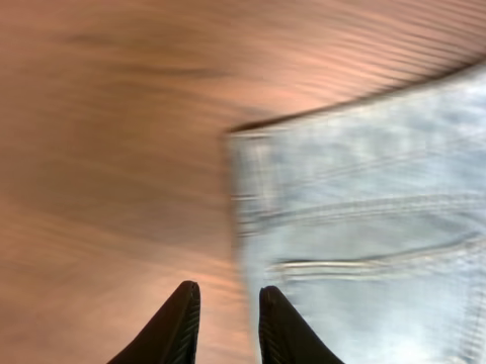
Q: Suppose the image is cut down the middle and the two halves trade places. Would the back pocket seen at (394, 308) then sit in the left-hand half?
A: yes
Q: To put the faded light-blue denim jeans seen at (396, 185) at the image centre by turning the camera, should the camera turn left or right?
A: right
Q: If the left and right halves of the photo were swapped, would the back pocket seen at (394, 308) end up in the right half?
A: no
